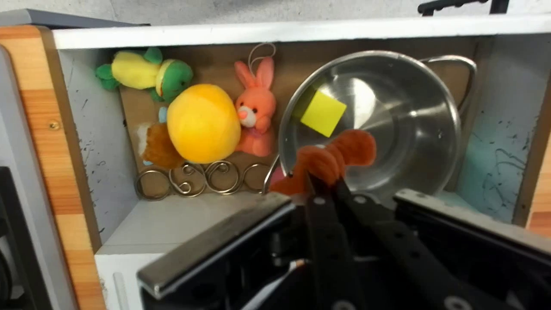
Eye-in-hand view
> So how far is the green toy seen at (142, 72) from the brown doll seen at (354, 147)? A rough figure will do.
roughly 0.18 m
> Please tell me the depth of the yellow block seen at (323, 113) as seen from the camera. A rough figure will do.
roughly 0.25 m
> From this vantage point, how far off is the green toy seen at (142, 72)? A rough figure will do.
roughly 0.26 m
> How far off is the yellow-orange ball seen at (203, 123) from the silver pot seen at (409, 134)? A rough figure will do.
roughly 0.18 m
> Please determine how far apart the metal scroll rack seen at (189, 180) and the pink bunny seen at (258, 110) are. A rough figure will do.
roughly 0.12 m
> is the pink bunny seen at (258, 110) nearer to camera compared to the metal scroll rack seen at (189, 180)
yes
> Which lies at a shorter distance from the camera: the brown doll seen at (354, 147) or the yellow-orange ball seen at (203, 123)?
the brown doll
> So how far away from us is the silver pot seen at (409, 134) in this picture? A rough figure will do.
roughly 0.29 m
